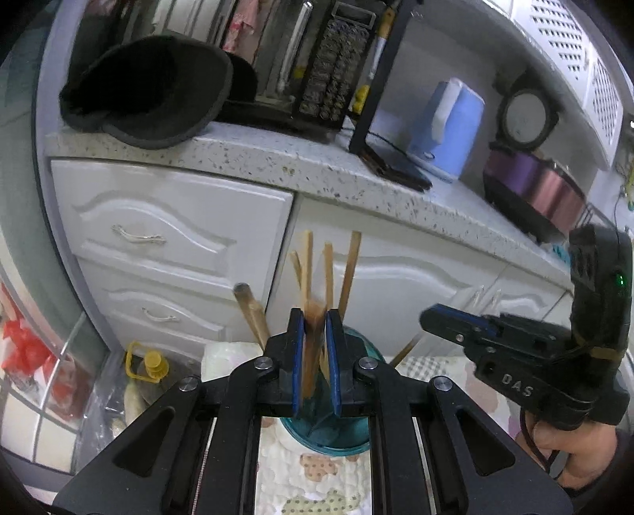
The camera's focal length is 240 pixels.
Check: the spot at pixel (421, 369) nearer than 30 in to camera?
yep
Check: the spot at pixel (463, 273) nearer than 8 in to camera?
nope
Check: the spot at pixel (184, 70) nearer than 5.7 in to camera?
nope
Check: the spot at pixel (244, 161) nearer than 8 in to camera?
nope
